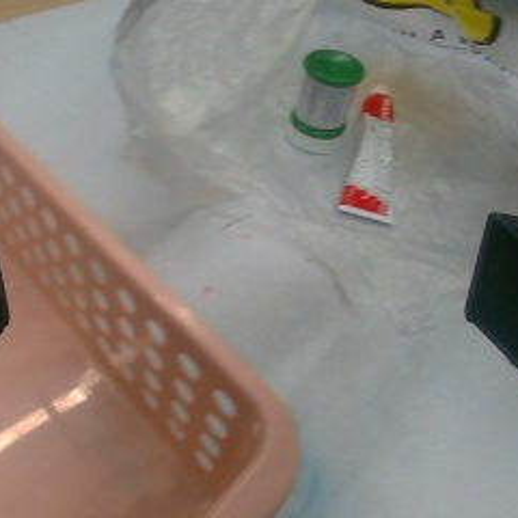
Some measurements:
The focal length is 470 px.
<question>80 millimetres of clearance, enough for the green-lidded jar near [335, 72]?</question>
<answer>Yes.</answer>
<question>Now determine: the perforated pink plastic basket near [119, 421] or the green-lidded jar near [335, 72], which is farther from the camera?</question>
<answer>The green-lidded jar.</answer>
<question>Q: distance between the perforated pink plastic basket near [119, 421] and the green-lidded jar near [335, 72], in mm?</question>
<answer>235 millimetres.</answer>
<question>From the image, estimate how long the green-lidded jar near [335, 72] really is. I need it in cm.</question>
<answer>6.3 centimetres.</answer>
